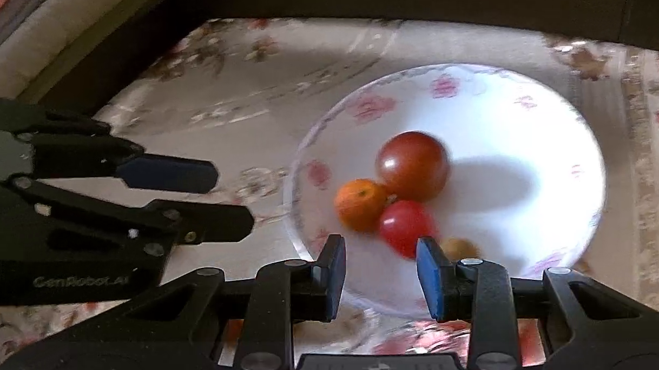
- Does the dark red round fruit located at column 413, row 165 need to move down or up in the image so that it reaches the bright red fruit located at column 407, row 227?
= down
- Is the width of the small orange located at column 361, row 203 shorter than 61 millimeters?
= Yes
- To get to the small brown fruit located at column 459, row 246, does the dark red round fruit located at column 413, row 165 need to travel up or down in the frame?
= down
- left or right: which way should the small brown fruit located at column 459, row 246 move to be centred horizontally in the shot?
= left
